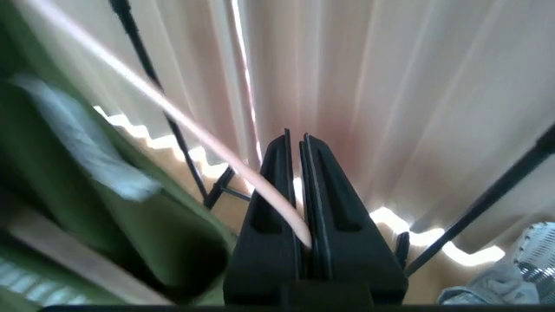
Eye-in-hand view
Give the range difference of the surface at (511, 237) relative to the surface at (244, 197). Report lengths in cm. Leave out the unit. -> -42.4
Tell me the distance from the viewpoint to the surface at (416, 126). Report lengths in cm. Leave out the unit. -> 67.8
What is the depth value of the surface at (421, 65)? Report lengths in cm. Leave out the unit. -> 55.6
